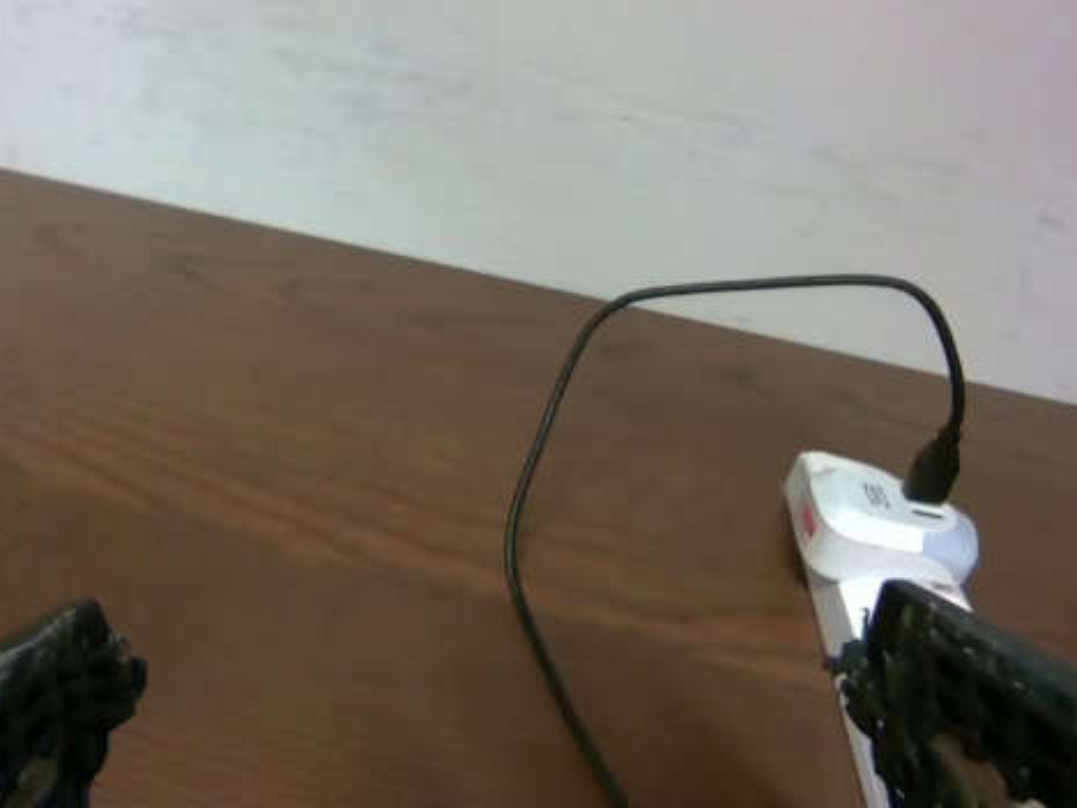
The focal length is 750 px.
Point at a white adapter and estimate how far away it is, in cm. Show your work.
Location: (877, 539)
Endpoints: (803, 558), (963, 515)
Size in the image = sqrt((963 - 803)^2 + (558 - 515)^2) = 166 px
Actual size: about 7.2 cm
Depth = focal length * actual size / size in the image = 750 * 7.2 / 166 = 32.5 cm
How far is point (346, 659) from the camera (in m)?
0.283
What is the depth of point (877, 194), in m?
0.520
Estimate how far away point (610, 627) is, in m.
0.311
